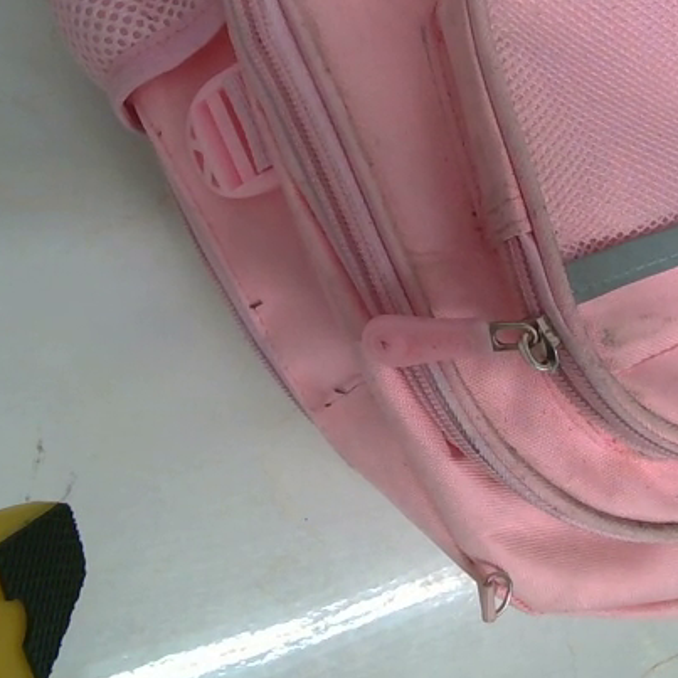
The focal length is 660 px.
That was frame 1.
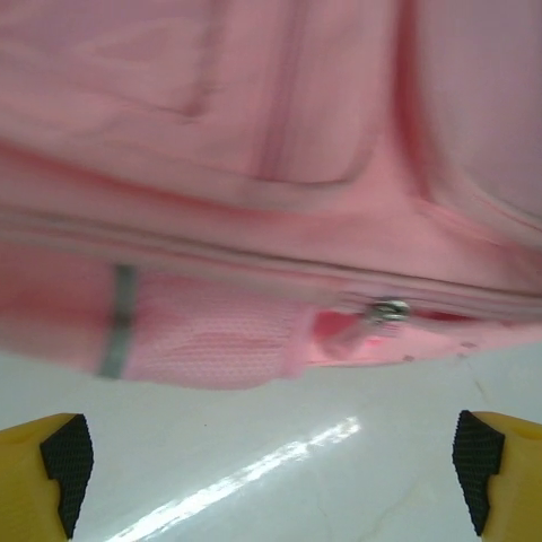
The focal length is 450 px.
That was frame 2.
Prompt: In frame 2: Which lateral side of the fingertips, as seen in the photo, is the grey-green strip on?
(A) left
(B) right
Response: A

